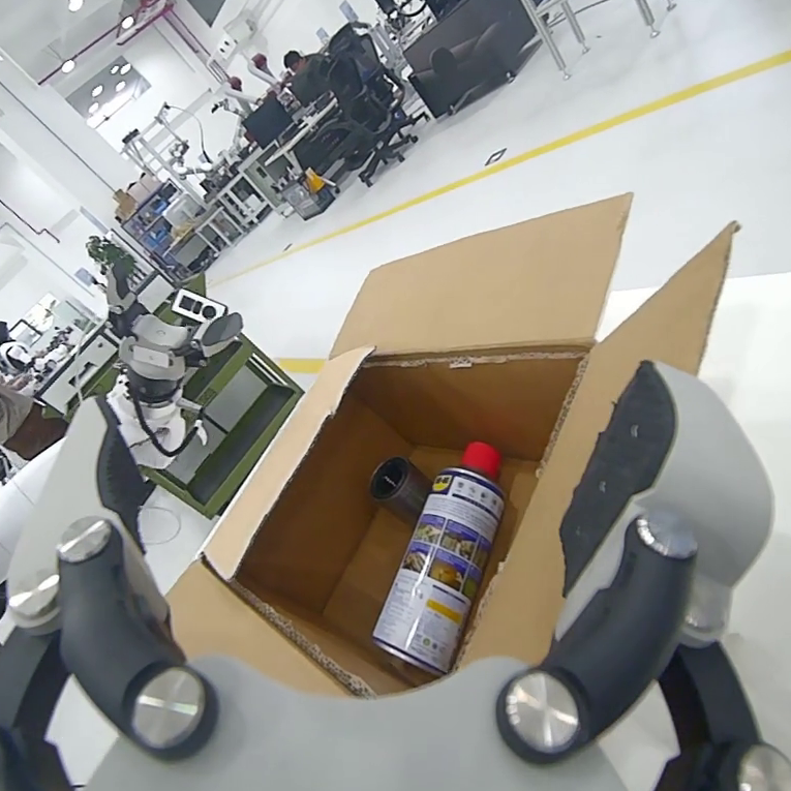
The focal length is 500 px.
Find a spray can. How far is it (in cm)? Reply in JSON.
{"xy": [440, 570], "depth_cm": 39.1}
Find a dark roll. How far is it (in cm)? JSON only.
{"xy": [395, 478], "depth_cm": 49.0}
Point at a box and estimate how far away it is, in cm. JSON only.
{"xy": [478, 300], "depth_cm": 39.2}
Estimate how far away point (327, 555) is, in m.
0.531
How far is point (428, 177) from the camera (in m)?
3.195
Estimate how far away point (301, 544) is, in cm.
51.2
